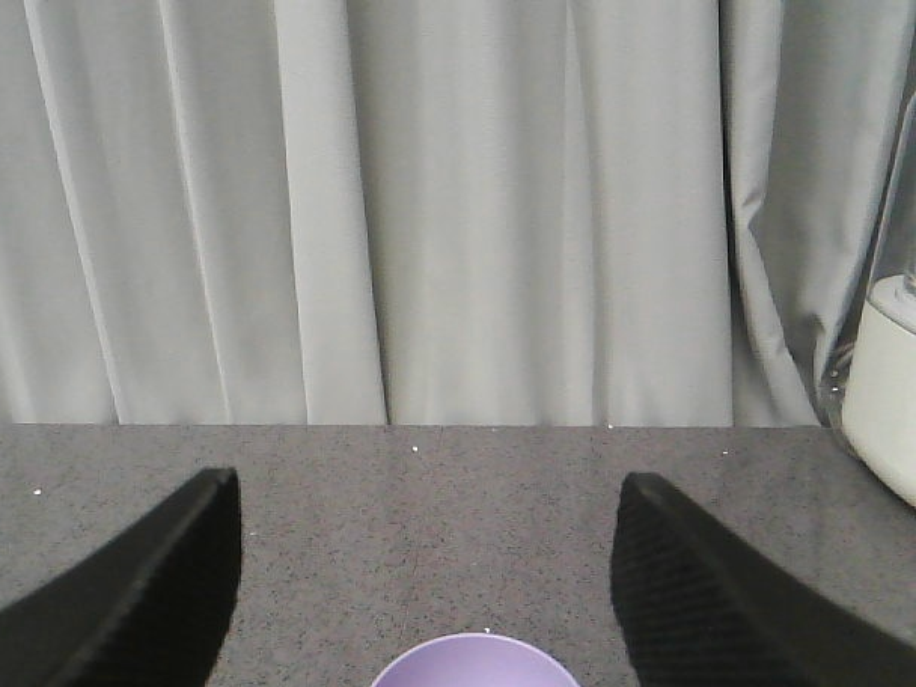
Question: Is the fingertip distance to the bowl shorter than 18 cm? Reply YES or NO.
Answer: NO

